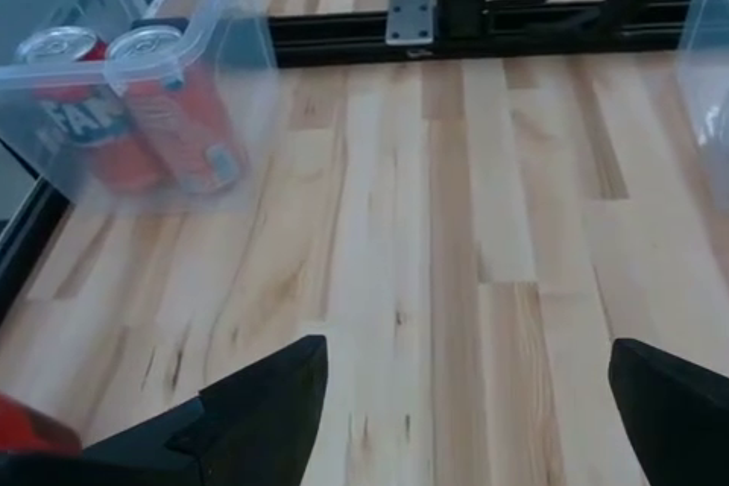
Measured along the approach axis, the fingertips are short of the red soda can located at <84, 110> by 25.8 cm.
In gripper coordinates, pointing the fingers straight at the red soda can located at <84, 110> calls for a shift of 24.7 cm left and 4.8 cm up.
